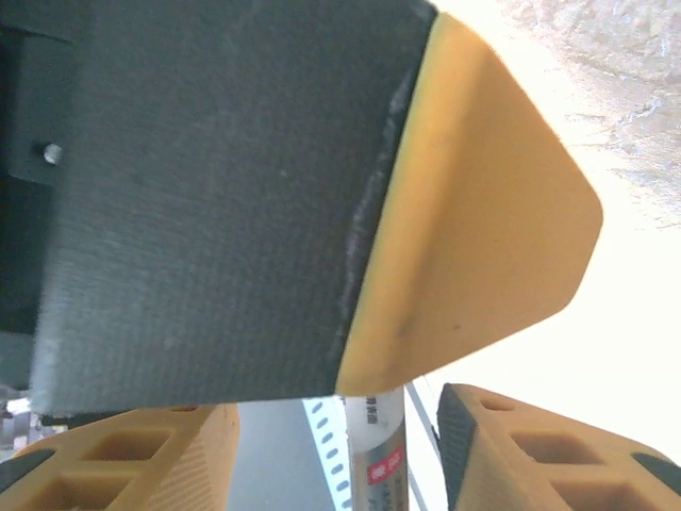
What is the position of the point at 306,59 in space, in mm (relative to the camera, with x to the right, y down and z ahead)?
(-3, -18, 38)

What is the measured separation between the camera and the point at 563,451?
70 millimetres

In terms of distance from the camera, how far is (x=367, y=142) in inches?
1.55

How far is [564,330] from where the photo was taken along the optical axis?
17.2cm

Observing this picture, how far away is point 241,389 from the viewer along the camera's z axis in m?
0.044

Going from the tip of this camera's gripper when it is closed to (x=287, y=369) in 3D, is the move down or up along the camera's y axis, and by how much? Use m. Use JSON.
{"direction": "up", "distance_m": 0.022}

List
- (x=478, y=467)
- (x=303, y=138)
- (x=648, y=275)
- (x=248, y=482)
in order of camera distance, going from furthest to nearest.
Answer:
1. (x=248, y=482)
2. (x=648, y=275)
3. (x=478, y=467)
4. (x=303, y=138)

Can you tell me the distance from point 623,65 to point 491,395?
146mm

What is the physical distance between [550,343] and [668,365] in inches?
1.61

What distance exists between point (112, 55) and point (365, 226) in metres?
0.028

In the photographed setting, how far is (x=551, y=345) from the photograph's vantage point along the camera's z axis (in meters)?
0.175

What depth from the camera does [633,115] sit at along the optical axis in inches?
6.07

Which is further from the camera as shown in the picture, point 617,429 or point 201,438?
point 617,429

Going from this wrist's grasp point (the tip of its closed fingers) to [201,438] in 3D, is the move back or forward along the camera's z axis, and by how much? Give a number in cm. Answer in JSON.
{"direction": "back", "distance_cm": 2.4}

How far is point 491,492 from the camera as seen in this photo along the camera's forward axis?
0.212 feet

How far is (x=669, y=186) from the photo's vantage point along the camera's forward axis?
14.4 cm

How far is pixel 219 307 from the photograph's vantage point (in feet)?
0.138

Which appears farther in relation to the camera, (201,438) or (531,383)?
(531,383)

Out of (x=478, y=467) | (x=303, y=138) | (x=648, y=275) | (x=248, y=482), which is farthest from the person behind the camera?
(x=248, y=482)

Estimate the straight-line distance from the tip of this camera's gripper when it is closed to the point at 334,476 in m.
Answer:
0.237

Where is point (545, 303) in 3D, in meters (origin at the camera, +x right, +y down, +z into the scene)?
(0.028, 0.007, 0.057)

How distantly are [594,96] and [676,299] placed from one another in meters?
0.083

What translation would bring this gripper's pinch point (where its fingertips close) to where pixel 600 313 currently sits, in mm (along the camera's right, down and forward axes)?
(101, -11, 67)

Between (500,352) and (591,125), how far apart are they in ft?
0.345

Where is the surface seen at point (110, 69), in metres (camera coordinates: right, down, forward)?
(-0.021, -0.017, 0.038)

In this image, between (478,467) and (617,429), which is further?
(617,429)

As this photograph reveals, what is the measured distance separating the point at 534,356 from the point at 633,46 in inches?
5.01
